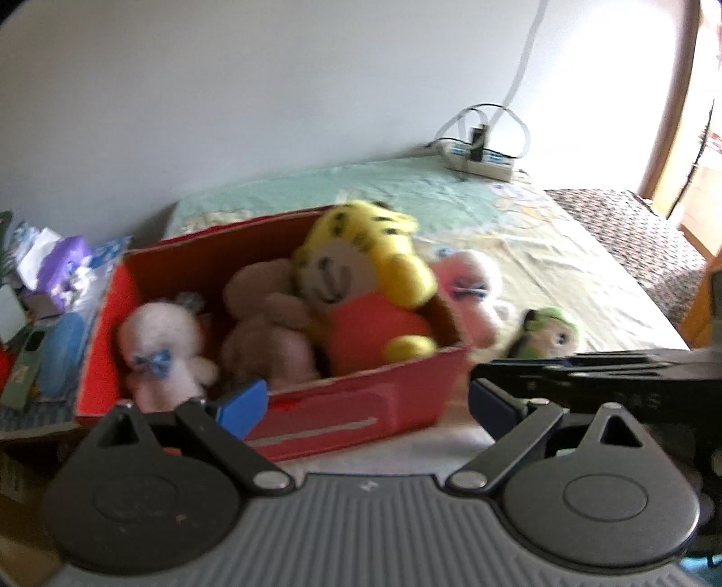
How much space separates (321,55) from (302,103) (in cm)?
10.7

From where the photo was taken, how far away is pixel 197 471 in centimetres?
5.6

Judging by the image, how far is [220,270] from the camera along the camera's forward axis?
0.33 metres

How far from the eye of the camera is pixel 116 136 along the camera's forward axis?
46.0 cm

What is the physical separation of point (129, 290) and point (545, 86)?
0.97 m

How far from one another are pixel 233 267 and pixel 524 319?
0.30 m

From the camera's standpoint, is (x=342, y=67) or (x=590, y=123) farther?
(x=590, y=123)

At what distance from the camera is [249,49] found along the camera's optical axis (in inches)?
17.98

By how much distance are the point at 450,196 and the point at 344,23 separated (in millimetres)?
405

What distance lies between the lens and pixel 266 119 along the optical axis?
57.0 centimetres

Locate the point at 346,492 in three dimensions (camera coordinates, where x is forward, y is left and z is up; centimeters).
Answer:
(5.5, 0.5, -3.6)

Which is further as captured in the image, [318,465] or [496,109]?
[496,109]

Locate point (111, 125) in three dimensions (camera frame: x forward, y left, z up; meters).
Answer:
(0.440, 0.511, 0.340)

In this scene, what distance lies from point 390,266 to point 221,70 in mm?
542

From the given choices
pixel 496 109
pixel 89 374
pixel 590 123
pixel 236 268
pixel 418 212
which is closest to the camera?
pixel 89 374

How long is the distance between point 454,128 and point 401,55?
223mm

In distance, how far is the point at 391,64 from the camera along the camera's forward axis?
560 millimetres

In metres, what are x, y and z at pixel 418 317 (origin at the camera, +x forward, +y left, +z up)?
(0.250, -0.035, -0.014)

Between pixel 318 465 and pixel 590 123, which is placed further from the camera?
pixel 590 123

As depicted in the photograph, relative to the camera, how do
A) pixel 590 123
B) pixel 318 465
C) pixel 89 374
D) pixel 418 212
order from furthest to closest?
pixel 590 123, pixel 418 212, pixel 318 465, pixel 89 374

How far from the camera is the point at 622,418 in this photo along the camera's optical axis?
0.07 meters

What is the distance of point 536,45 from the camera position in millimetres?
571

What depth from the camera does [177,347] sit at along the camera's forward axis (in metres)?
0.25
